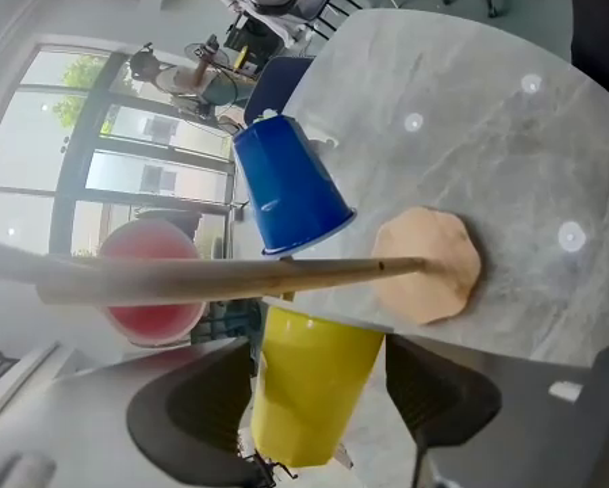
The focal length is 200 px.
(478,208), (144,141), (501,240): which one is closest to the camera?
(501,240)

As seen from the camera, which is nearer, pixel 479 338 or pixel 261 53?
pixel 479 338

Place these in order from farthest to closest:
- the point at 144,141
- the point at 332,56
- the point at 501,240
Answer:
the point at 144,141, the point at 332,56, the point at 501,240

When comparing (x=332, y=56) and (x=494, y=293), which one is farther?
(x=332, y=56)

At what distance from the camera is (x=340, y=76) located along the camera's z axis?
398 mm

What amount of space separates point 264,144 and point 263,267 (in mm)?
71

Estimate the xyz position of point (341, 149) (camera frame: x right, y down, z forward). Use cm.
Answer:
(7.4, -19.3, 38.8)

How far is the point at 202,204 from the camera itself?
312.1 centimetres

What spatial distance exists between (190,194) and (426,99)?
352.4cm

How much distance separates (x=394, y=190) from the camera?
294 mm

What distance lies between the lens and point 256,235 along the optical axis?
8.541 ft

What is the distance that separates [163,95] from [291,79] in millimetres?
3717

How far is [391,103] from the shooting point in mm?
292

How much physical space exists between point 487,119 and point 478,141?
0.110 ft

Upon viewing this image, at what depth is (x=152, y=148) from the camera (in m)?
2.679

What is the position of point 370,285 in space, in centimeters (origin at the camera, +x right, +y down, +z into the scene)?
(10.8, 7.0, 32.5)

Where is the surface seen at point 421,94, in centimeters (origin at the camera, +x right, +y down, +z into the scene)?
(18.2, -23.9, 24.7)

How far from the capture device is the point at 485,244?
18.9cm

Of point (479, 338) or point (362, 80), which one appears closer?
point (479, 338)

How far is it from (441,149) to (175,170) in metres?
3.675

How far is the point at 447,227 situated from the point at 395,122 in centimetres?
19.8

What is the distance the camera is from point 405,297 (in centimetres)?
26.2

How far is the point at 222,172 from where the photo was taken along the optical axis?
3.382 metres
